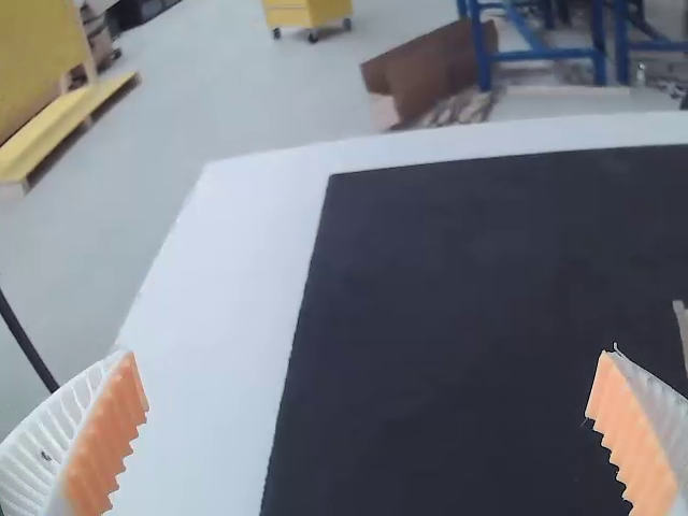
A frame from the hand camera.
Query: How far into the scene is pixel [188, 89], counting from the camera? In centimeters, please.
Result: 465.3 cm
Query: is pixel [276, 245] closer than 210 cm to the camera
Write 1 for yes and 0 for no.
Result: 1
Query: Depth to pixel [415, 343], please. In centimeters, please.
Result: 63.4 cm
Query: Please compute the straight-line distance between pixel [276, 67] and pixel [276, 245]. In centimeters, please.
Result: 417.1 cm
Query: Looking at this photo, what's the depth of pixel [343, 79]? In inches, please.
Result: 160.1 in
